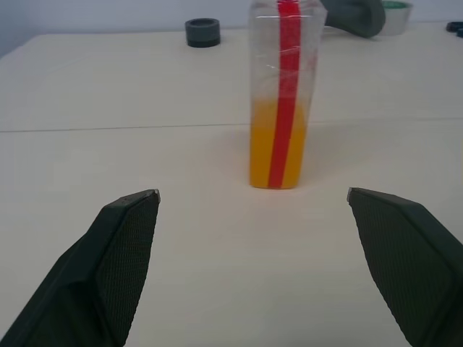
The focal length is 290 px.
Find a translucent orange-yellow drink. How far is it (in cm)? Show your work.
Location: (266, 149)
Edge pixels: (250, 94), (312, 94)
Size in pixels = 312 - 250 = 62 px
Real size ≈ 4.1 cm
Distance = focal length * real size / size in pixels = 290 * 4.1 / 62 = 19.2 cm
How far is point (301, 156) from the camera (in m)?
0.21
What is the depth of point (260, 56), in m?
0.17
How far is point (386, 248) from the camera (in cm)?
7.9
